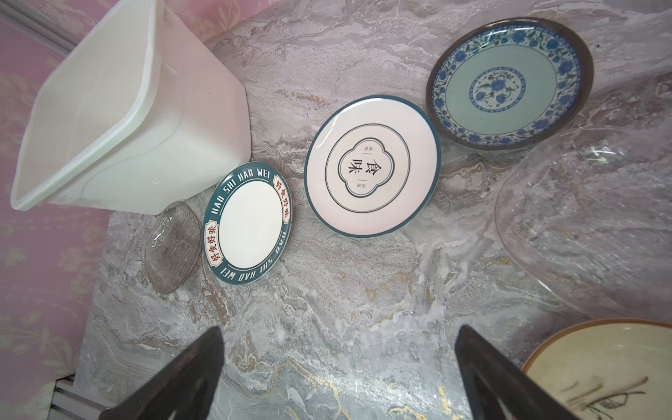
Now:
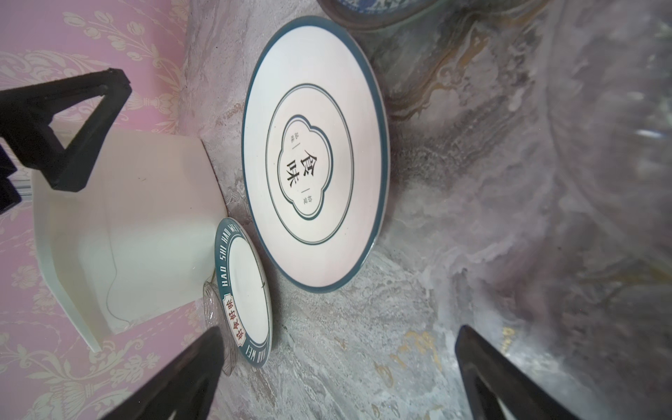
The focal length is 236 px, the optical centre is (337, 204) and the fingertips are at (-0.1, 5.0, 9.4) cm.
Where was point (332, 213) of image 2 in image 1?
[377, 200]
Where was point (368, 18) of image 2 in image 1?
[446, 130]
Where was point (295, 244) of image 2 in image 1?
[334, 206]
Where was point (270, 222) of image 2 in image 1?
[318, 185]
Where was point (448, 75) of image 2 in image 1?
[465, 172]
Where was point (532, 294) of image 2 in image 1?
[463, 262]
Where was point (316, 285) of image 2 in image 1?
[351, 233]
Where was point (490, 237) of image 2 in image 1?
[456, 238]
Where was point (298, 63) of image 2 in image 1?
[393, 117]
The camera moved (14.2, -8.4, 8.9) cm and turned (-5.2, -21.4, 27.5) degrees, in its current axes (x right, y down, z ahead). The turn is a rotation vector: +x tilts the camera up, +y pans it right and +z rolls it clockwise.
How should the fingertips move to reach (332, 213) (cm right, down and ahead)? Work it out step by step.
Same point in image 1: (377, 200)
Lens distortion: small
Corrected for the turn = (377, 200) rotated by (5.2, 21.4, -27.5) degrees = (463, 133)
Shift in x = 463 - 332 = 131 px
Pixels from centre = 463 - 337 = 126 px
Depth = (focal length · move right - pixels from centre · move ahead) / shift = (236 · 14.2 - 126 · 8.9) / 131 = (3351.2 - 1121.4) / 131 = 2229.8 / 131 = 17.0 cm
Right of the camera = (x - centre x) · depth / focal length = (332 - 337) · 17.0 / 236 = -0.4 cm
Down from the camera = (y - centre y) · depth / focal length = (213 - 204) · 17.0 / 236 = 0.6 cm
From the fingertips = (right, down, depth) - fingertips = (-0.4, 0.6, 17.0) - (-0.1, 5.0, 9.4) = (-0.3, -4.4, 7.6) cm
Between the fingers? no
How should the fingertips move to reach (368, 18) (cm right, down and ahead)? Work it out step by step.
Same point in image 1: (446, 130)
Lens distortion: small
Corrected for the turn = (446, 130) rotated by (5.2, 21.4, -27.5) degrees = (512, 2)
Shift in x = 512 - 368 = 144 px
Pixels from centre = 512 - 337 = 175 px
Depth = (focal length · move right - pixels from centre · move ahead) / shift = (236 · 14.2 - 175 · 8.9) / 144 = (3351.2 - 1557.5) / 144 = 1793.7 / 144 = 12.5 cm
Right of the camera ≈ 1.6 cm
Down from the camera ≈ -9.3 cm
From the fingertips = (right, down, depth) - fingertips = (1.6, -9.3, 12.5) - (-0.1, 5.0, 9.4) = (1.7, -14.3, 3.1) cm
Between the fingers? no
